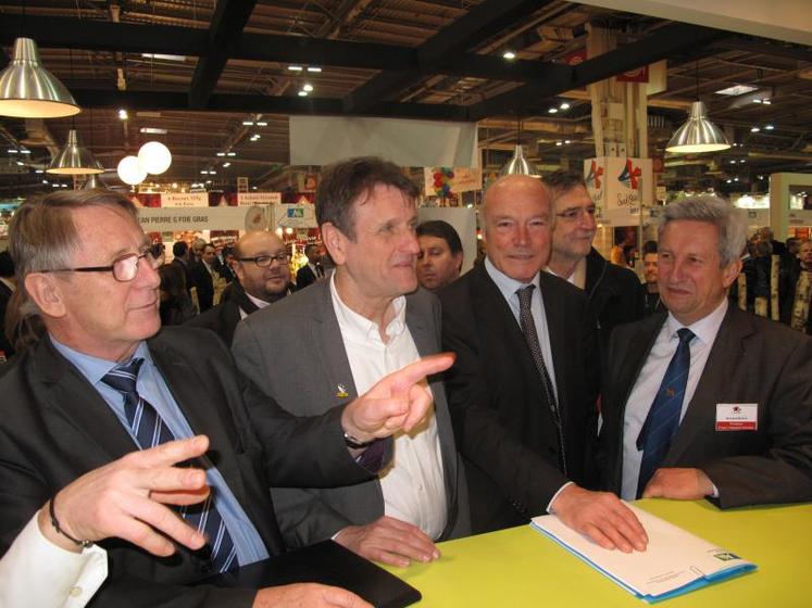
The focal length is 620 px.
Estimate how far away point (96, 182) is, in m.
8.08
